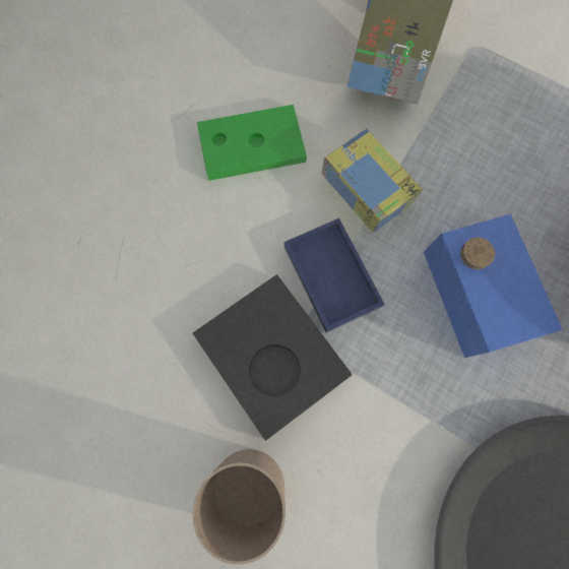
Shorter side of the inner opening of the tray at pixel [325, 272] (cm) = 4
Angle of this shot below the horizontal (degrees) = 76
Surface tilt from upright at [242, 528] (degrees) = 2
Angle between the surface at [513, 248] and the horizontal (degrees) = 0
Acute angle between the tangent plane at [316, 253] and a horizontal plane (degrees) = 0
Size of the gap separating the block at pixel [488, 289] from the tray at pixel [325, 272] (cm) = 5
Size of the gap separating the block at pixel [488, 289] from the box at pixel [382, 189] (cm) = 4
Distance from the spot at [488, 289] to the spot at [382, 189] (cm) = 11
